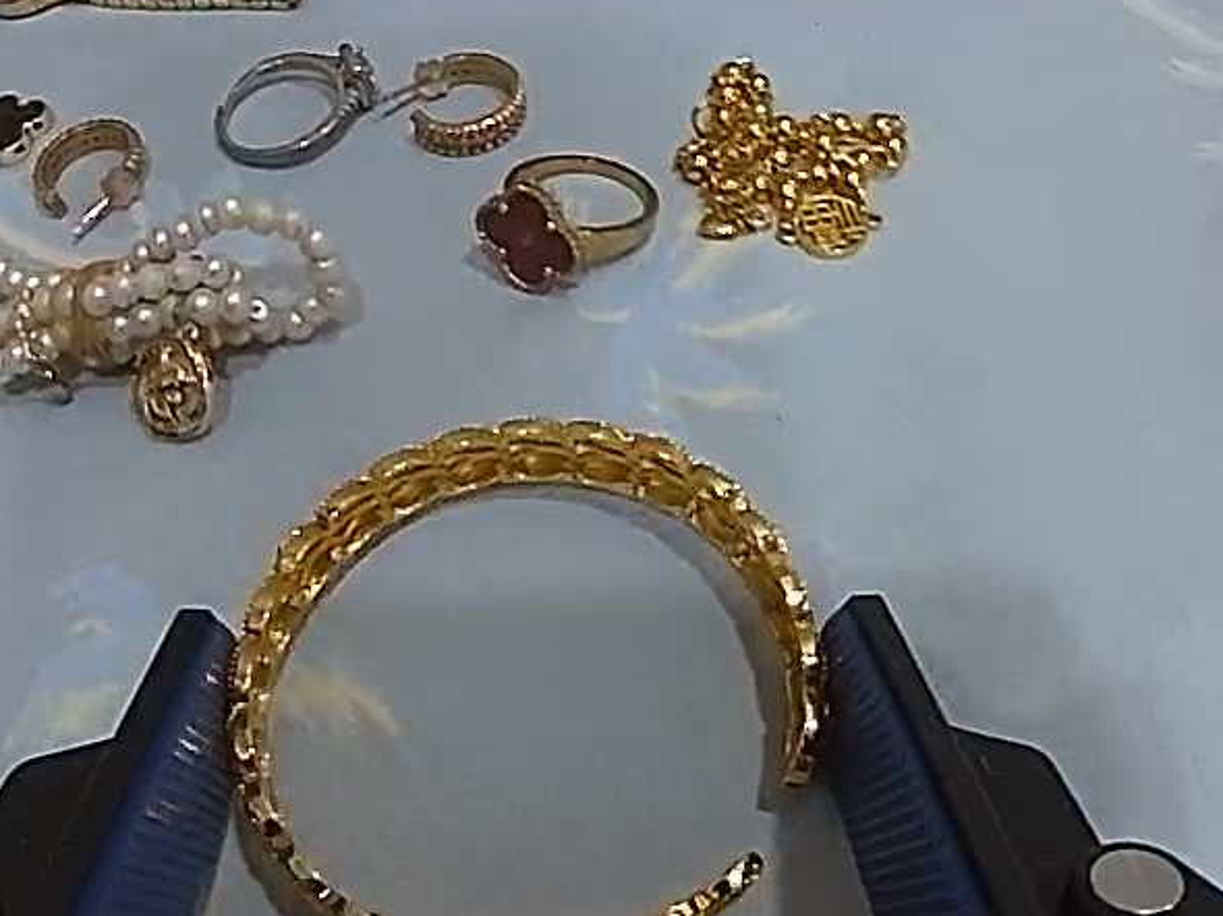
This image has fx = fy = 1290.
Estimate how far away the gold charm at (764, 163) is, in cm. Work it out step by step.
Real size ~ 2.6 cm
Opposite edges: (690, 137), (869, 201)
Size in the image = sqrt((869 - 690)**2 + (201 - 137)**2) = 190 px
Depth = focal length * real size / size in the image = 1290 * 2.6 / 190 = 17.7 cm
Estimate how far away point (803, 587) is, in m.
0.128
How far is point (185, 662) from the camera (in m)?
0.109
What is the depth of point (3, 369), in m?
0.153
